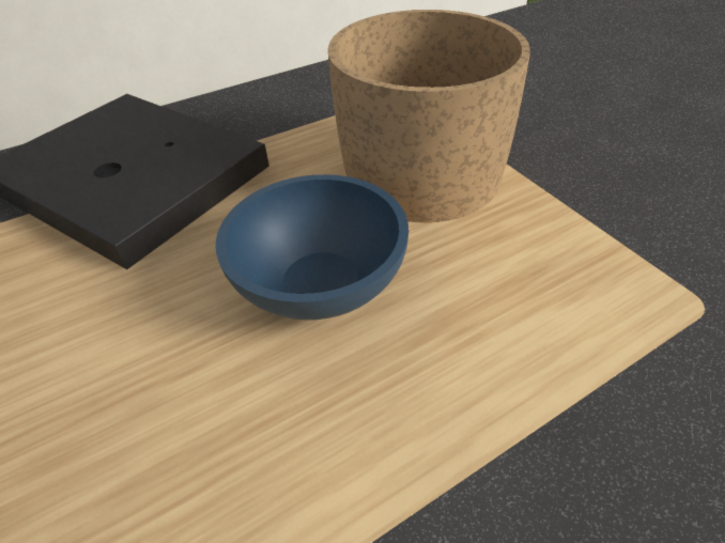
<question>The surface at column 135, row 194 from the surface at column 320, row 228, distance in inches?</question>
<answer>5</answer>
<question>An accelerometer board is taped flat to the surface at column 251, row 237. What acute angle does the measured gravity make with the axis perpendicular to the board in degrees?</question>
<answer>61</answer>
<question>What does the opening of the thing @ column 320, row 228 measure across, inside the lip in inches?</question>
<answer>3</answer>
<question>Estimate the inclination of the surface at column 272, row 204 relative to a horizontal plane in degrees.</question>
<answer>76</answer>
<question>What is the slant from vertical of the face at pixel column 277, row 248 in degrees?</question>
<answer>47</answer>
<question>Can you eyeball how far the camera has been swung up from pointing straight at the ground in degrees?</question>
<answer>45</answer>
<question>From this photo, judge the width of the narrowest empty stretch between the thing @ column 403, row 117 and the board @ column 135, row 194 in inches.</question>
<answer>2</answer>
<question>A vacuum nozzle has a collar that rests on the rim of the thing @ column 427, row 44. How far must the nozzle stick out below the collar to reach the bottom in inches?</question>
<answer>3</answer>
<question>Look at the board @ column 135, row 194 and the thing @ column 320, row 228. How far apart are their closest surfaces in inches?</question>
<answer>2</answer>
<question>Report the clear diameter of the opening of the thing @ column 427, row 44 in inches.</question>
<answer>4</answer>
